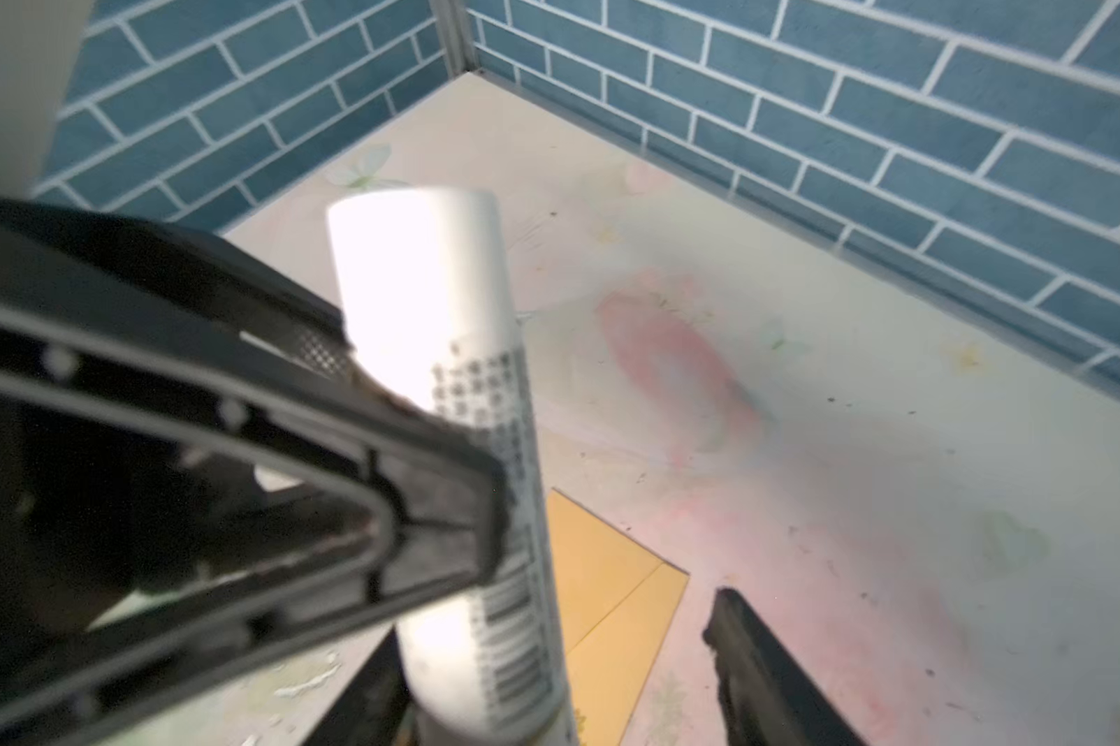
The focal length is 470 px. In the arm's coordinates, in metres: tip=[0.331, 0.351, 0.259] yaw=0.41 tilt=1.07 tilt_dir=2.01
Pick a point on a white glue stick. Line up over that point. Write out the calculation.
White glue stick: pixel (416, 244)
Spot straight below the gripper: (565, 617)
Error right in the image ~ -0.014 m
Error up in the image ~ 0.031 m
Image right, in the arm's axes = (cos(yaw), sin(yaw)) = (cos(0.41), sin(0.41)) = (0.917, 0.399)
Image up, in the arm's axes = (-sin(yaw), cos(yaw)) = (-0.399, 0.917)
Move = error right * image right + error up * image up = -0.014 * (0.917, 0.399) + 0.031 * (-0.399, 0.917) = (-0.025, 0.023) m
Goal = tip + move = (0.331, 0.351) + (-0.025, 0.023) = (0.306, 0.374) m
Distance to move = sqrt((-0.025)**2 + 0.023**2) = 0.034 m
Lined up before the move (within 0.02 m)? 0.034 >= 0.02, so no
